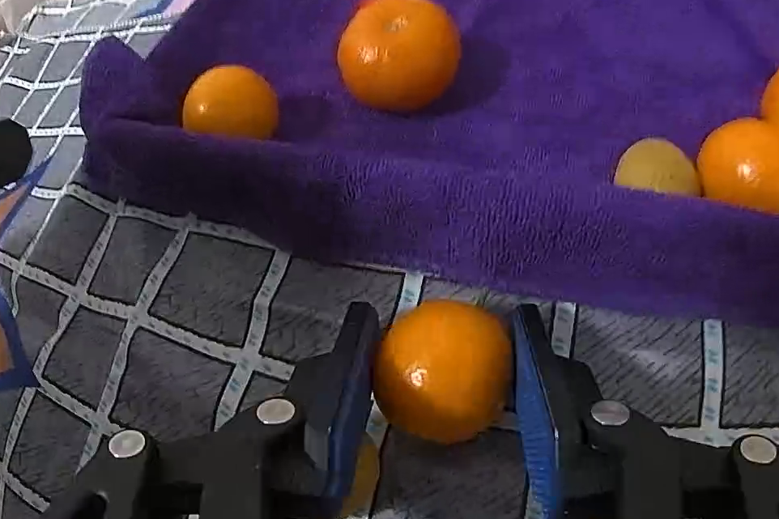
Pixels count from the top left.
**If the orange at (441,370) stays put and the yellowish fruit at (657,168) is nudged so they separate, which way is the yellowish fruit at (657,168) nudged, left or right, as the camera sees it?
[a] left
[b] right**
[b]

**If someone named the wrong side of the yellowish fruit at (657,168) for the orange at (441,370) from the camera's view, which side would the error say: left or right?
[a] right
[b] left**
[a]

